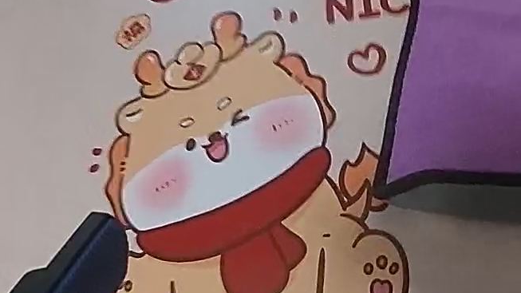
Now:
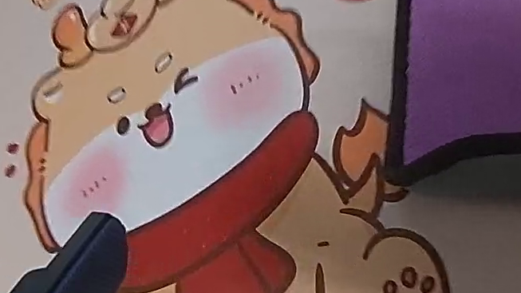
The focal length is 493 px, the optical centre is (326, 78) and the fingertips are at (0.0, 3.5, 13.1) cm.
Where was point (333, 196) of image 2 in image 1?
[336, 205]
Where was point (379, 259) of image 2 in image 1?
[363, 248]
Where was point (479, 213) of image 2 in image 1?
[433, 223]
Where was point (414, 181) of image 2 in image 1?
[390, 197]
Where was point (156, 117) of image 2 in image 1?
[216, 141]
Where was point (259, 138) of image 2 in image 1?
[290, 162]
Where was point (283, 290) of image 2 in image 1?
[296, 264]
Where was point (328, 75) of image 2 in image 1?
[341, 124]
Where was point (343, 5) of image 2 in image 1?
[356, 77]
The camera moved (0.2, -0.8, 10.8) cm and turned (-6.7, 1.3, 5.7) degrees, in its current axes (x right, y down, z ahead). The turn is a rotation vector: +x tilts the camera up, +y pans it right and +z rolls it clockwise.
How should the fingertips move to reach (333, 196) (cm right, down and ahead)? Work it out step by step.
In image 1: (336, 205)
Lens distortion: small
Without the rotation = (336, 205) rotated by (6.7, -1.3, -5.7) degrees = (334, 144)
Parallax in y = 144 - 196 = -52 px
Pixels from centre = 144 - 78 = 66 px
Depth = (focal length * move down - pixels from centre * move ahead) / parallax = (493 * (-0.8) - 66 * 10.8) / (-52) = (-394.4 - 712.8) / (-52) = -1107.2 / (-52) = 21.3 cm
Right of the camera = (x - centre x) * depth / focal length = (333 - 326) * 21.3 / 493 = 0.3 cm
Down from the camera = (y - centre y) * depth / focal length = (196 - 78) * 21.3 / 493 = 5.1 cm
From the fingertips = (right, down, depth) - fingertips = (0.3, 5.1, 21.3) - (0.0, 3.5, 13.1) = (0.3, 1.6, 8.2) cm
Would closing now pinch that exact spot? no
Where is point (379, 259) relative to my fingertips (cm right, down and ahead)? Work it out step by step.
In image 1: (363, 248)
Lens distortion: small
Without the rotation = (363, 248) rotated by (6.7, -1.3, -5.7) degrees = (364, 182)
Parallax in y = 182 - 259 = -77 px
Pixels from centre = 182 - 78 = 104 px
Depth = (focal length * move down - pixels from centre * move ahead) / parallax = (493 * (-0.8) - 104 * 10.8) / (-77) = (-394.4 - 1123.2) / (-77) = -1517.6 / (-77) = 19.7 cm
Right of the camera ≈ 2.2 cm
Down from the camera ≈ 7.6 cm
From the fingertips = (right, down, depth) - fingertips = (2.2, 7.6, 19.7) - (0.0, 3.5, 13.1) = (2.2, 4.1, 6.6) cm
Would closing now pinch that exact spot? no
